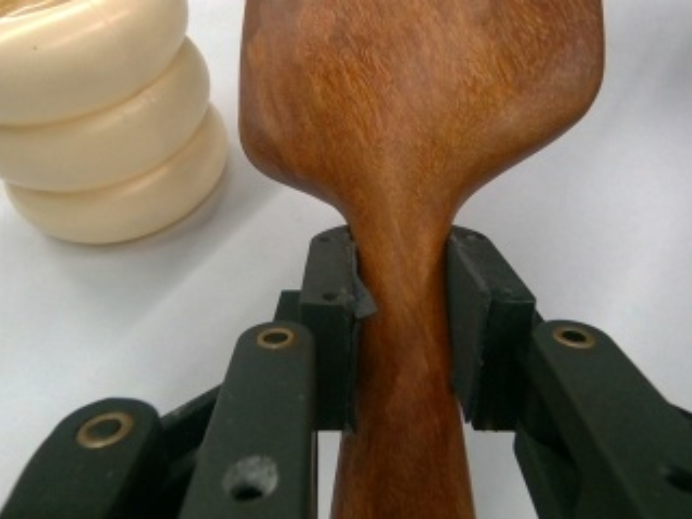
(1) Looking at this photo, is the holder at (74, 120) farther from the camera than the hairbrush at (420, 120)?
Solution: yes
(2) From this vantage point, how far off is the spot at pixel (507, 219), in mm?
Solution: roughly 217 mm
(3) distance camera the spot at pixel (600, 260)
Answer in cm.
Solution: roughly 20.0 cm
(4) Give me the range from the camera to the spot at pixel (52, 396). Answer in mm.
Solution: roughly 177 mm
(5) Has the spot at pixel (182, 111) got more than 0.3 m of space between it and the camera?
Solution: no
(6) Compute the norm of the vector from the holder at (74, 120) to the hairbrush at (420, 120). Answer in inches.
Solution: roughly 5.6 in
